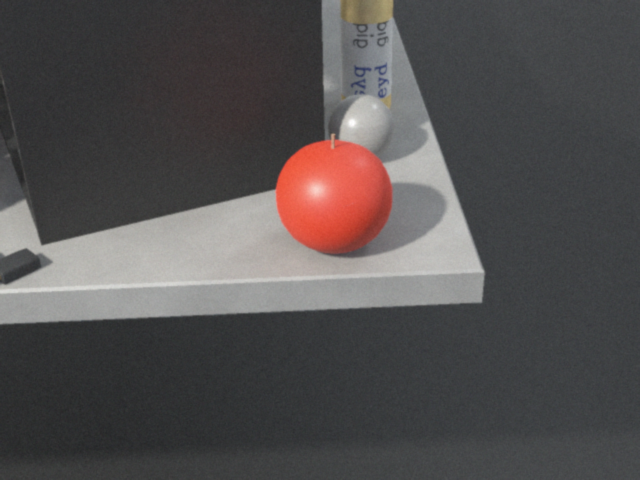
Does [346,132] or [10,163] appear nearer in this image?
[346,132]

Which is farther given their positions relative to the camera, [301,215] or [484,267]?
[484,267]

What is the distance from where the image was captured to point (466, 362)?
1.483 metres

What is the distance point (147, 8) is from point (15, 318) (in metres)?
0.235

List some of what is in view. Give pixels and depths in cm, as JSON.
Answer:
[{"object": "ball", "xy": [363, 123], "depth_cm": 71.7}]

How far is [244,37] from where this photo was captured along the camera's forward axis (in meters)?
0.641

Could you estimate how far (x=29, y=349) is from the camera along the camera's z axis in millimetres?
1541

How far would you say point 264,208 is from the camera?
2.267 ft

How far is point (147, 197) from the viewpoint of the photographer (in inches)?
26.39

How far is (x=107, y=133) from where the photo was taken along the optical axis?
0.632 metres

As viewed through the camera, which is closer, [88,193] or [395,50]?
[88,193]

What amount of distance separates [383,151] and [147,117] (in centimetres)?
20.6

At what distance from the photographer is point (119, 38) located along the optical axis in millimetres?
602

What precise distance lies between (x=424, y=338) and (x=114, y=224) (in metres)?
0.953

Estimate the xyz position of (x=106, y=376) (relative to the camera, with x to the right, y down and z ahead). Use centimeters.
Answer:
(-35.9, 23.0, 147.5)

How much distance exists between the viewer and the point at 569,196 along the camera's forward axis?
1.953 metres

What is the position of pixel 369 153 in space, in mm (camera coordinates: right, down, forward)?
(35, -60, 612)

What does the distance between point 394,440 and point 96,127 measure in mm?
851
